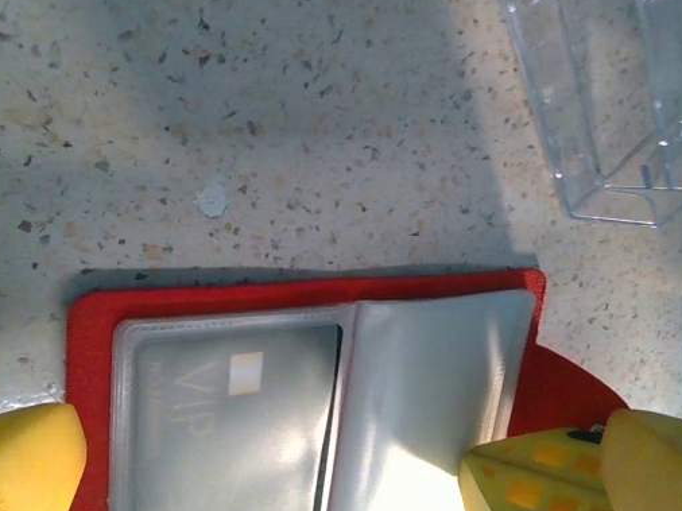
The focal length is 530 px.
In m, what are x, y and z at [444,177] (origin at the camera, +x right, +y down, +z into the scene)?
(0.031, -0.024, 0.161)

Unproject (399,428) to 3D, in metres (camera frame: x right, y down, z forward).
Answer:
(0.018, 0.053, 0.164)

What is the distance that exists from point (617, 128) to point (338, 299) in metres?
0.131

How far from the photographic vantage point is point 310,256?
0.144 m

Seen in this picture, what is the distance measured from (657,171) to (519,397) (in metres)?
0.110

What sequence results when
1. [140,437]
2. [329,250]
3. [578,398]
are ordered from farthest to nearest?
[578,398], [329,250], [140,437]

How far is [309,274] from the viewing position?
14.5 cm

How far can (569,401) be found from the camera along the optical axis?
189mm

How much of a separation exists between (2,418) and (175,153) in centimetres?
6.3

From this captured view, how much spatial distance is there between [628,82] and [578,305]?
8.7 centimetres

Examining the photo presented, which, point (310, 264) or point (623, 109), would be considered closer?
point (310, 264)

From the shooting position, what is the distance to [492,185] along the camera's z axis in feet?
0.563

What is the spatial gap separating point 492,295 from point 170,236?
105mm

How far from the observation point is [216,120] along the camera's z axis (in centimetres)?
12.2

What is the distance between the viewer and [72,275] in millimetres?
114

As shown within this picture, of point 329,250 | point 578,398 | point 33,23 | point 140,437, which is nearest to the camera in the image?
point 33,23

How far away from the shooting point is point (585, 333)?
0.724ft

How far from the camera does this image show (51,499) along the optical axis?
8.4cm

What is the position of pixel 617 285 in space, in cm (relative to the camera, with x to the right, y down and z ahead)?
(11.8, 1.3, 22.4)

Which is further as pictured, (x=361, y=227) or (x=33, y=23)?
(x=361, y=227)

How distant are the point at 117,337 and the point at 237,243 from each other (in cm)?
3.6

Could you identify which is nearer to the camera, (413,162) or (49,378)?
(49,378)

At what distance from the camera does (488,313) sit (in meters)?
0.174
